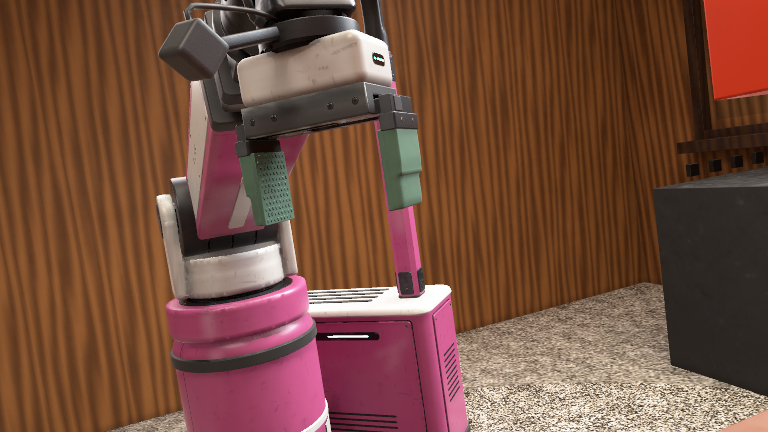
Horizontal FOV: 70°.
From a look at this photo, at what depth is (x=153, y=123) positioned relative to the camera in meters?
2.396

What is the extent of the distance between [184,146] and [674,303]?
2156 millimetres

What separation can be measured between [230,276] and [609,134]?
10.025 ft

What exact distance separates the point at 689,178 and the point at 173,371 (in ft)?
9.408

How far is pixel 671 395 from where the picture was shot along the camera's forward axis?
6.417ft

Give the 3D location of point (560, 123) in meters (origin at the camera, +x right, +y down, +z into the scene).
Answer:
(1.034, -0.542, 3.199)

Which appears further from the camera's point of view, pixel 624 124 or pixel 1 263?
pixel 624 124

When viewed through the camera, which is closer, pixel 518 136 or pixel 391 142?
pixel 391 142

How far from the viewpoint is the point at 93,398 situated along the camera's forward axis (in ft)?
7.673

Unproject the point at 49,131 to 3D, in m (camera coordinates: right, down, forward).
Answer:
(-1.380, -0.349, 2.252)

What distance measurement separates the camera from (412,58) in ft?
9.321

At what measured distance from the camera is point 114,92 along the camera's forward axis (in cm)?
233.6

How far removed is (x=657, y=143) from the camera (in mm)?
3207

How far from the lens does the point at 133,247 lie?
2.380m

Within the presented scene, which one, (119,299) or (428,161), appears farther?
(428,161)

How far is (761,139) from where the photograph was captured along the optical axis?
98.94 inches

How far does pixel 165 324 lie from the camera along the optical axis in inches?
95.92

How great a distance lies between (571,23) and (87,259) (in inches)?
112.04

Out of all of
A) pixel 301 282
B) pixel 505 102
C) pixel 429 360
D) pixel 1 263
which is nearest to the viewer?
pixel 301 282

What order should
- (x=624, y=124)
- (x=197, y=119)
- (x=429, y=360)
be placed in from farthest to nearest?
(x=624, y=124) → (x=429, y=360) → (x=197, y=119)

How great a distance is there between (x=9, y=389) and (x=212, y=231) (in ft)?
6.711

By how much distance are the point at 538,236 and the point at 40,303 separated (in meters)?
2.499

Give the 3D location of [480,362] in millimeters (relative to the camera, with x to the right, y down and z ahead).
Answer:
(447, 678, 2527)
